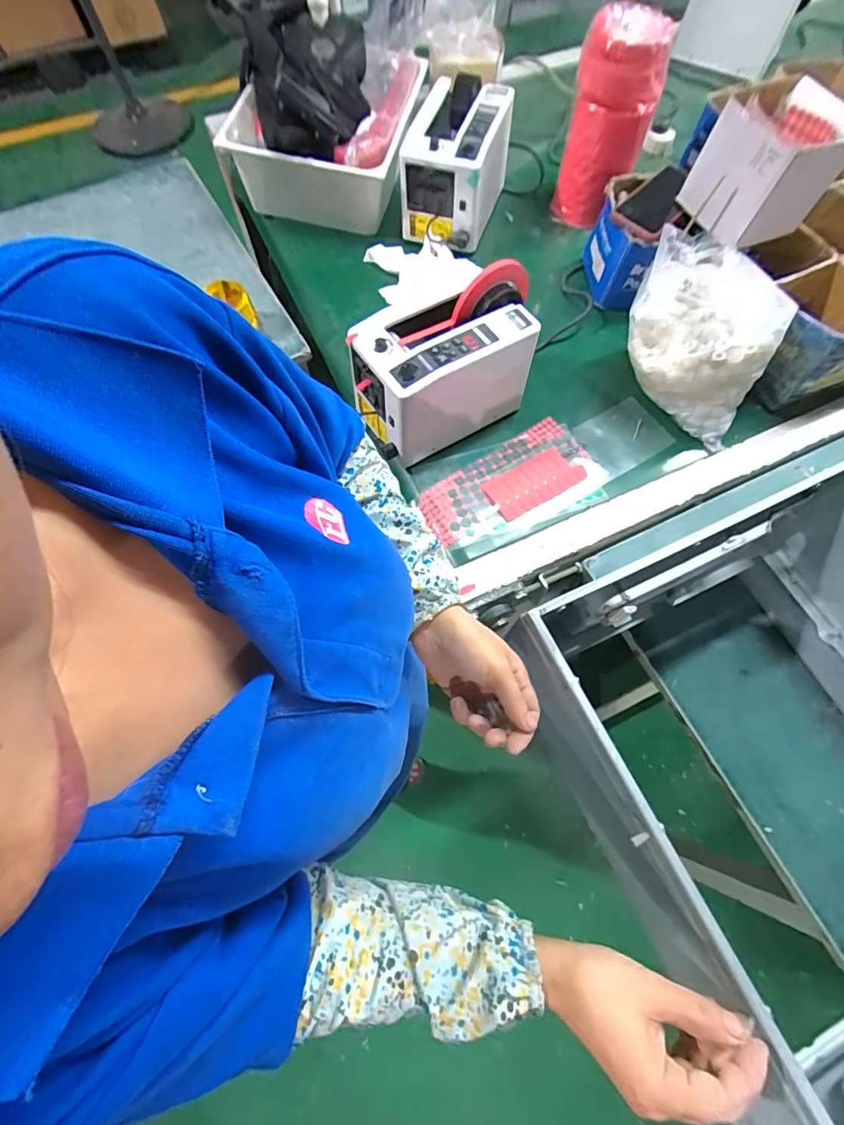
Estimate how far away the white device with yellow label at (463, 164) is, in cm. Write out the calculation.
Endpoints: (459, 74), (420, 243)
True size ≈ 31.4 cm
Apparent size = √((459 − 420)² + (243 − 74)²) = 173 px
Focal length ≈ 470 px
Distance = focal length × true size / apparent size = 470 × 31.4 / 173 = 85.3 cm
